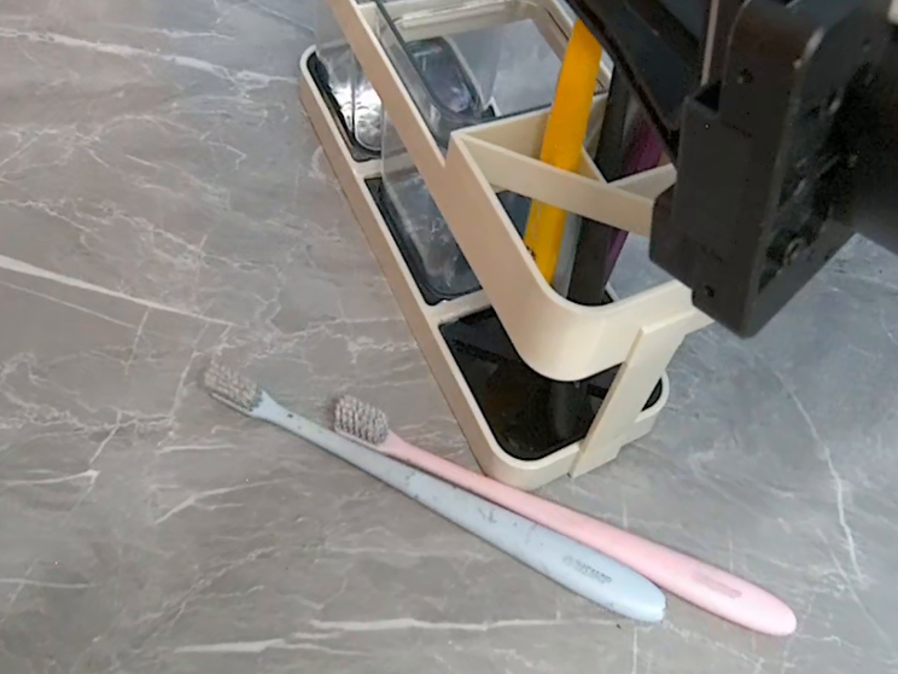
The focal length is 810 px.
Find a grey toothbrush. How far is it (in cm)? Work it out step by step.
Location: (530, 542)
Edges: (204, 381), (664, 611)
Size in pixels = √((664 - 204)² + (611 - 381)²) = 514 px
Actual size ≈ 18.5 cm
Depth = focal length × actual size / size in pixels = 810 × 18.5 / 514 = 29.2 cm
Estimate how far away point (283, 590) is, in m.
0.272
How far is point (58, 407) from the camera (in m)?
0.291
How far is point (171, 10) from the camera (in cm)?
41.6
